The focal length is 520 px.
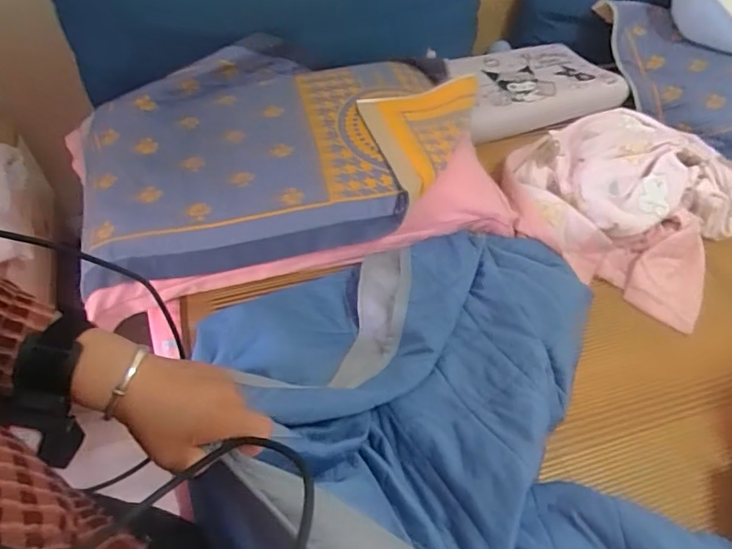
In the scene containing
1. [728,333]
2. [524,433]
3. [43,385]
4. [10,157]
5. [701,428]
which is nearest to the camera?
[43,385]

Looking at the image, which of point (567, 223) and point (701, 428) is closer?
point (701, 428)

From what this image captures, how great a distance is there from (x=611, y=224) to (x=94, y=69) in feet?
3.270

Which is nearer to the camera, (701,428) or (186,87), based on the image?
(701,428)

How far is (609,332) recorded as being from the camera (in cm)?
80.9

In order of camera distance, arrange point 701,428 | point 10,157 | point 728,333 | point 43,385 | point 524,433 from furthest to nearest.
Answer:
point 10,157 → point 728,333 → point 701,428 → point 524,433 → point 43,385

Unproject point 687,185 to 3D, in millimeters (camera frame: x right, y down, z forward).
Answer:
(557, -153, 896)

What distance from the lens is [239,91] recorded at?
0.918 meters

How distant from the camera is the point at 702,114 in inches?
42.03

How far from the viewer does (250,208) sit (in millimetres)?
793

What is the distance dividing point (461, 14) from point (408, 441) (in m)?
0.971

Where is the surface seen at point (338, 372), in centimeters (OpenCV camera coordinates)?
(-3.7, 13.2, 70.0)

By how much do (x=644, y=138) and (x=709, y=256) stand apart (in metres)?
0.236

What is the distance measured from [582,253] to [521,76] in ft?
1.477

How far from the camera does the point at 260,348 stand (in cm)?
71.5

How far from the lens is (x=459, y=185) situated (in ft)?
2.746

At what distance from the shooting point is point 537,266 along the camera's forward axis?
824mm

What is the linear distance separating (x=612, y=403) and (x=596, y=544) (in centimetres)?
21.7

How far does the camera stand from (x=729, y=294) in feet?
2.861

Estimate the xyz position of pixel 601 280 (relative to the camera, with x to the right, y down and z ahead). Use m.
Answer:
(0.395, 0.010, 0.866)

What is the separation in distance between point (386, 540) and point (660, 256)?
0.676 meters

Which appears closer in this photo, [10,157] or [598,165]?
[598,165]

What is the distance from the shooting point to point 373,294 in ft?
2.489
